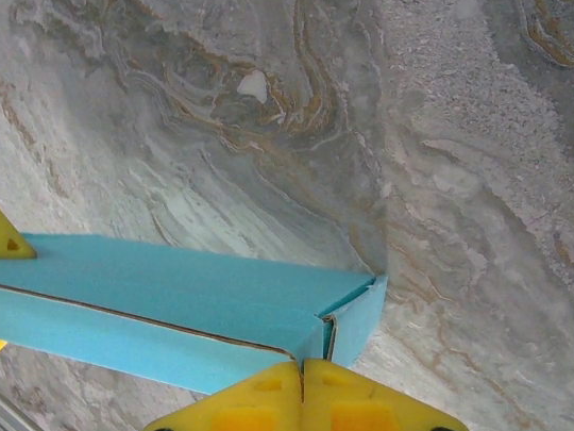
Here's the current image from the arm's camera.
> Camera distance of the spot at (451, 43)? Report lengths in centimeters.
22
